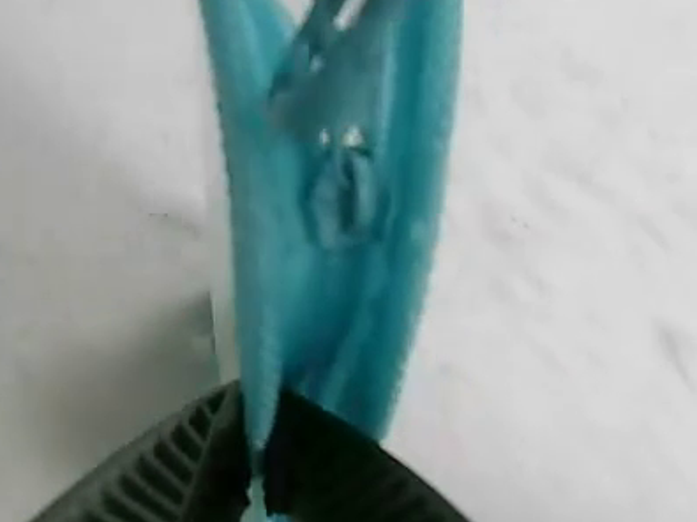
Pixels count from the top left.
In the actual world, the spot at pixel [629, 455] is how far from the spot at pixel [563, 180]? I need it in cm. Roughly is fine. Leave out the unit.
11
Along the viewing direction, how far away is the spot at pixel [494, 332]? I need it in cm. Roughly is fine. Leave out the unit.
32
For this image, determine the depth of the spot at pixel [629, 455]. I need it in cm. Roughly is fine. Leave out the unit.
31
